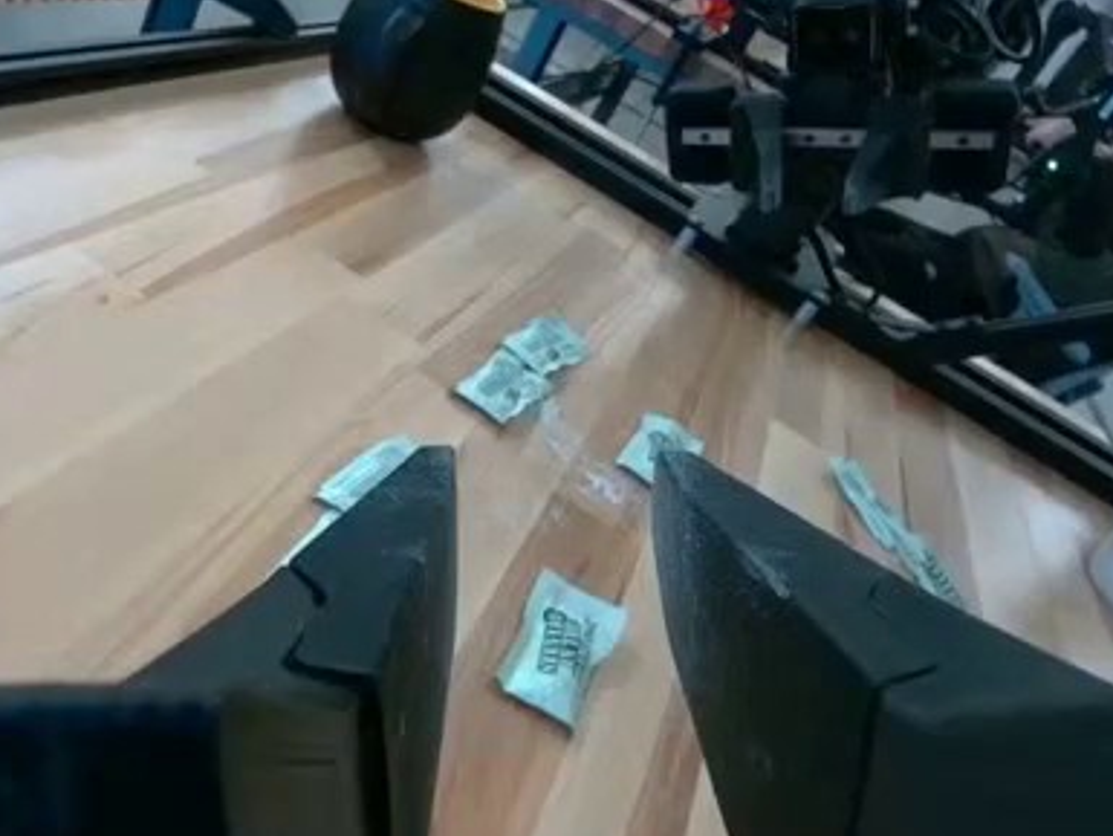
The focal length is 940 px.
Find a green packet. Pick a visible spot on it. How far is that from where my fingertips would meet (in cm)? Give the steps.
Where the fingertips would meet: pixel (567, 503), depth ≈ 11.0 cm
Green packet: pixel (573, 623), depth ≈ 33.2 cm
Ahead = object depth - fingertip depth = 33.2 - 11.0 = 22.2 cm
Right of the fingertips ≈ 2.3 cm
Down from the fingertips ≈ 8.2 cm
Straight-line distance = √(ahead² + right² + down²) = √(22.2² + 2.3² + 8.2²) = 23.8 cm
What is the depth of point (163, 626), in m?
0.26
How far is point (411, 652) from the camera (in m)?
0.07
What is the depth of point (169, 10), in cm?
63.6
